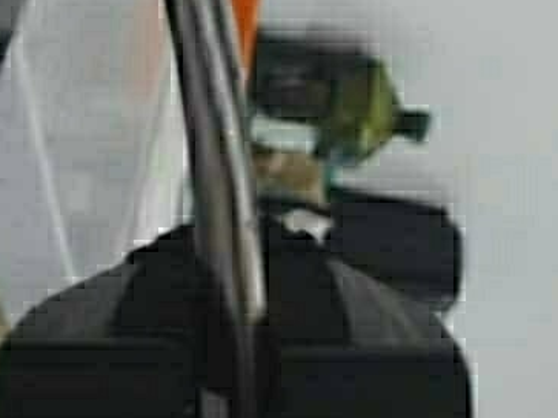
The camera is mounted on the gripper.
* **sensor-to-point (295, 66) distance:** 1.27 meters.
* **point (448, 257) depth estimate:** 1.62 meters.
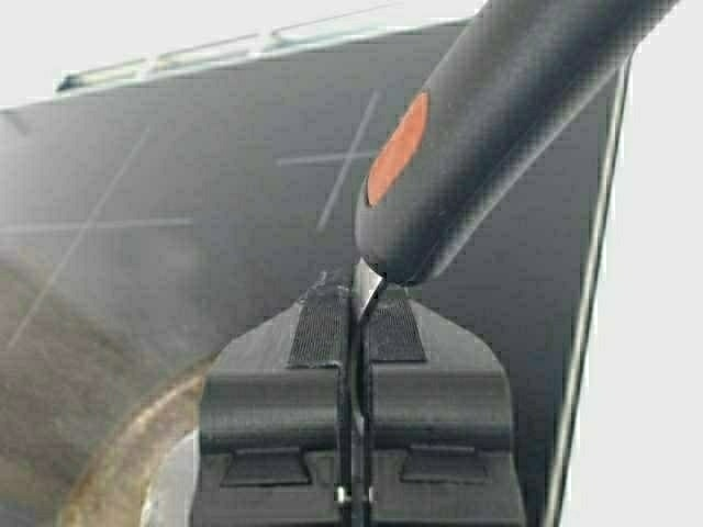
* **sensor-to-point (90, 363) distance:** 0.50 meters.
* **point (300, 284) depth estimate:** 0.46 meters.
